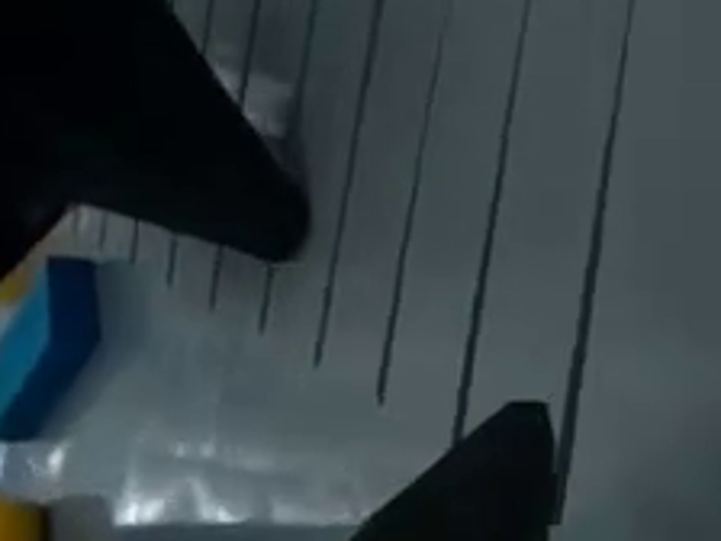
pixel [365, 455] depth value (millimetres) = 199
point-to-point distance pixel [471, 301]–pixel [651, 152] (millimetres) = 46
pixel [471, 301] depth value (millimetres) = 172
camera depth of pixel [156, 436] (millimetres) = 290
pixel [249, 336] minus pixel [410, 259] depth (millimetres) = 57
